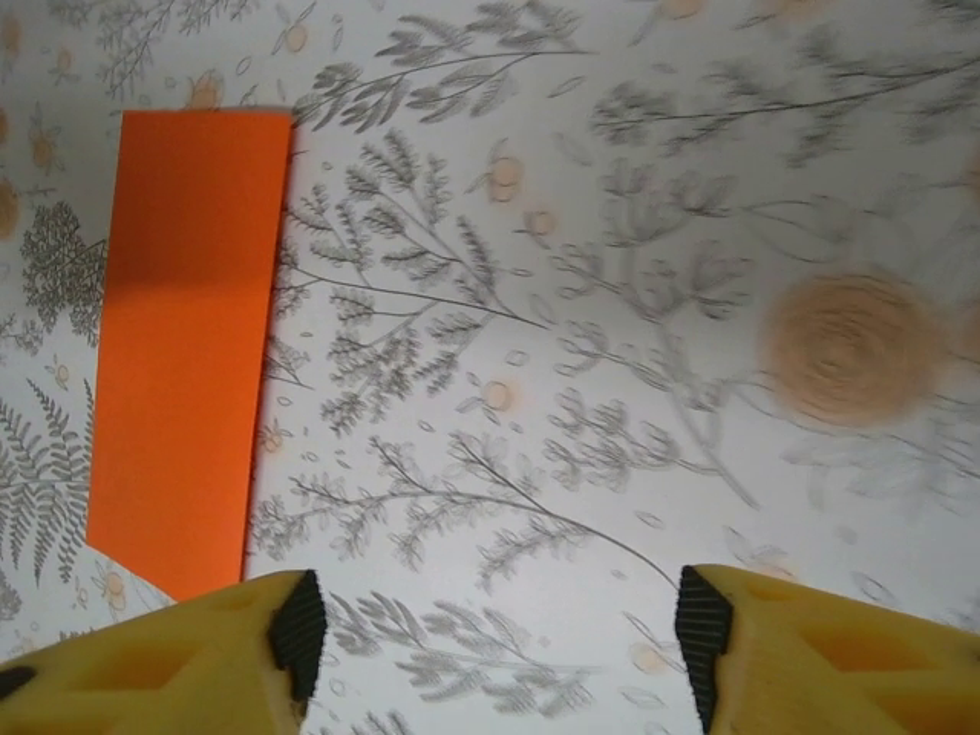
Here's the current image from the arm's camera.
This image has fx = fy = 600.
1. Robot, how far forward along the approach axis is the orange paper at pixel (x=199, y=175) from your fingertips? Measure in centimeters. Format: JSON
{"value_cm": 17.6}
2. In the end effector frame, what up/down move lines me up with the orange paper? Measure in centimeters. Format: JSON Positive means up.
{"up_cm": 4.1}
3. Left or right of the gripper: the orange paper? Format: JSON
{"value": "left"}
